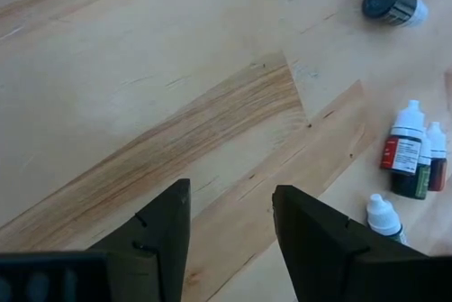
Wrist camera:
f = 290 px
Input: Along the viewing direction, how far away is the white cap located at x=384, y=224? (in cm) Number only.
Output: 17.9
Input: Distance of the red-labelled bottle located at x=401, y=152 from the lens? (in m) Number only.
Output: 0.180
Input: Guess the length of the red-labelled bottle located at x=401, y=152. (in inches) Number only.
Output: 1.9
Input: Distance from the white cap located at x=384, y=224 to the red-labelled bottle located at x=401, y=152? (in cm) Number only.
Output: 4.6
